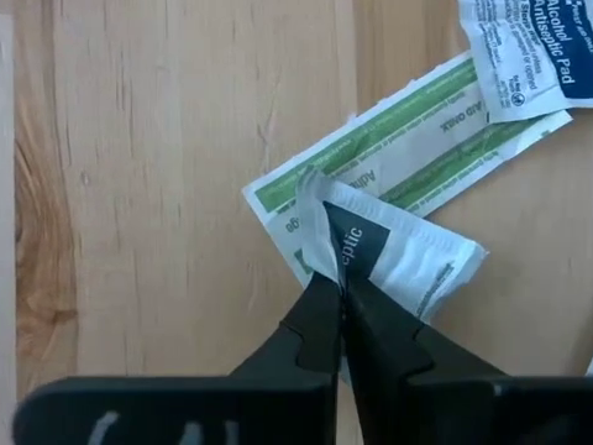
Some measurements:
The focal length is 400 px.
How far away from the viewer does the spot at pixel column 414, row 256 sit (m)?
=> 0.108
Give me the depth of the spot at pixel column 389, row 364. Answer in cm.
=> 6.3
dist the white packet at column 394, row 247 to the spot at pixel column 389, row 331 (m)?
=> 0.040
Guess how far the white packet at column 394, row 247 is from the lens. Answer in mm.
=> 108
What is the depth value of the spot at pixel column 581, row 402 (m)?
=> 0.035
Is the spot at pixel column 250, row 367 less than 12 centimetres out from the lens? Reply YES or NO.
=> YES
